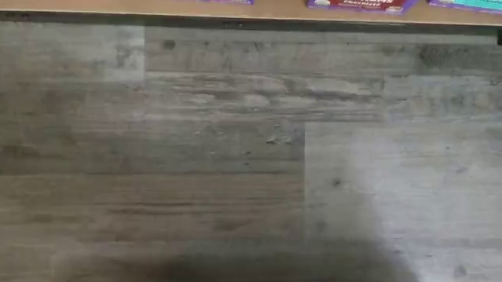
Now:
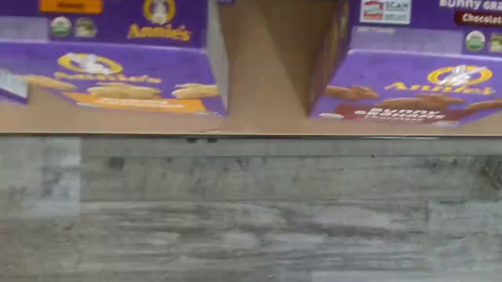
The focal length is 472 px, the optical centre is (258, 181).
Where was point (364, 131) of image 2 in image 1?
[343, 17]
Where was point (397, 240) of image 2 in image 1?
[362, 101]
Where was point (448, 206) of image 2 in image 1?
[397, 78]
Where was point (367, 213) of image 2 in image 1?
[343, 83]
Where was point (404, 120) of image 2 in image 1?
[368, 5]
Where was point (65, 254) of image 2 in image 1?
[135, 107]
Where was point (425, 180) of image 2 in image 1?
[382, 60]
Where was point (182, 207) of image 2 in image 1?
[216, 77]
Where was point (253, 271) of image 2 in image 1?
[265, 122]
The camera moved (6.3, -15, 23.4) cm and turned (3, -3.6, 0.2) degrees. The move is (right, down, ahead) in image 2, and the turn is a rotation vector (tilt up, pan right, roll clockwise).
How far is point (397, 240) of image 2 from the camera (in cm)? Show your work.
Match in image 1: (362, 101)
Lens distortion: small
Corrected for the turn = (362, 101) rotated by (-3, 3.6, -0.2) degrees = (392, 125)
Shift in y = 125 − 240 = -115 px
Pixels from centre = 125 − 181 = -56 px
Depth = (focal length × move down − pixels from centre × move ahead) / shift = (472 × (-15) − (-56) × 23.4) / (-115) = (-7080 − (-1310.4)) / (-115) = -5769.6 / (-115) = 50.2 cm
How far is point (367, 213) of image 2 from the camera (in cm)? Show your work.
Match in image 1: (343, 83)
Lens distortion: small
Corrected for the turn = (343, 83) rotated by (-3, 3.6, -0.2) degrees = (373, 107)
Shift in y = 107 − 213 = -106 px
Pixels from centre = 107 − 181 = -74 px
Depth = (focal length × move down − pixels from centre × move ahead) / shift = (472 × (-15) − (-74) × 23.4) / (-106) = (-7080 − (-1731.6)) / (-106) = -5348.4 / (-106) = 50.5 cm
